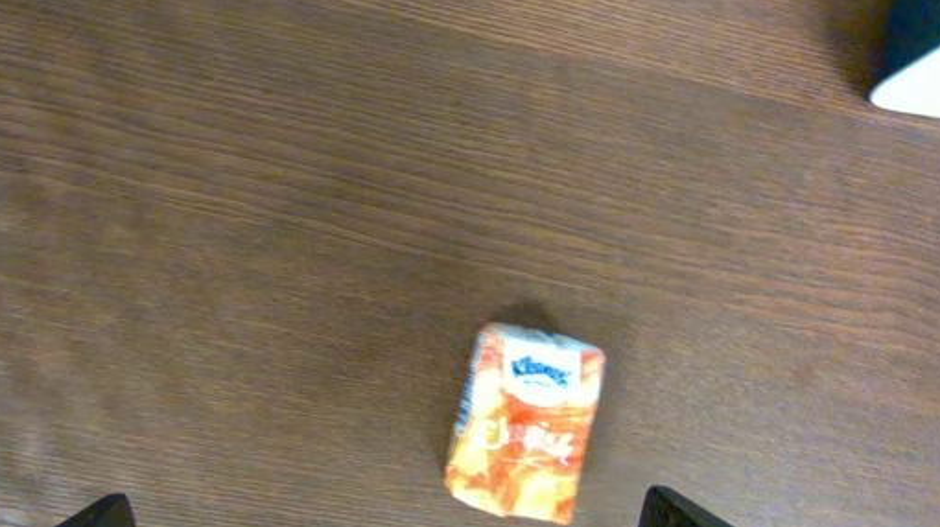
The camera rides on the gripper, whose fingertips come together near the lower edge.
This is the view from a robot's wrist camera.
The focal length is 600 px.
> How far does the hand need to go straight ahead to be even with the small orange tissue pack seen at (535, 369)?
143 mm.
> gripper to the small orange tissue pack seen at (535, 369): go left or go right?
Right.
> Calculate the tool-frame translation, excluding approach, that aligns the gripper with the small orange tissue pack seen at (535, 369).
60 mm right, then 59 mm down.
